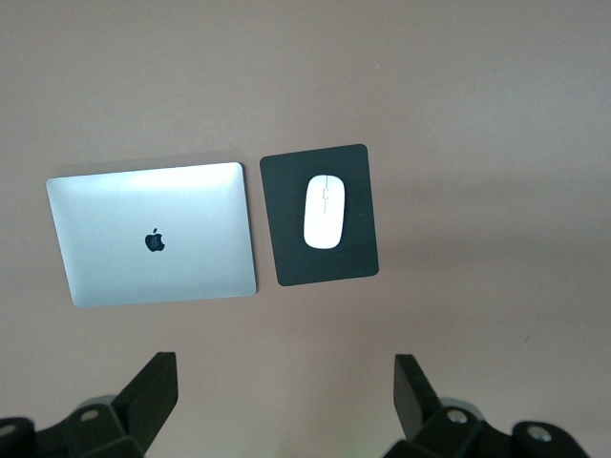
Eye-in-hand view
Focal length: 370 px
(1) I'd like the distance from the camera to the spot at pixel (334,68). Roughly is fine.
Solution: 21 inches
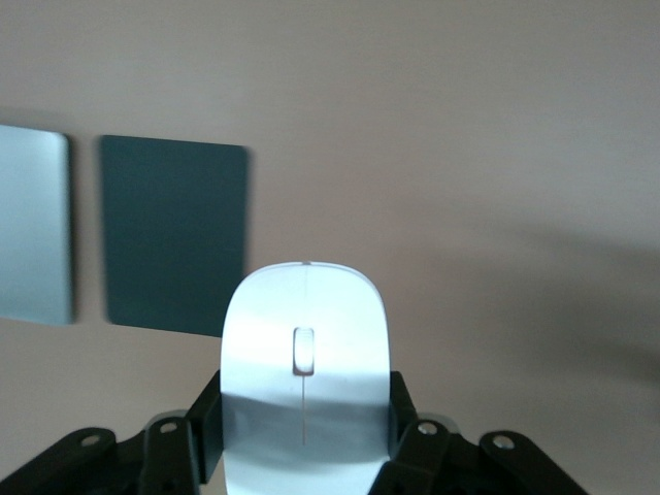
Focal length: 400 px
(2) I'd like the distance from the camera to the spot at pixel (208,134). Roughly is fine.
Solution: 16 inches
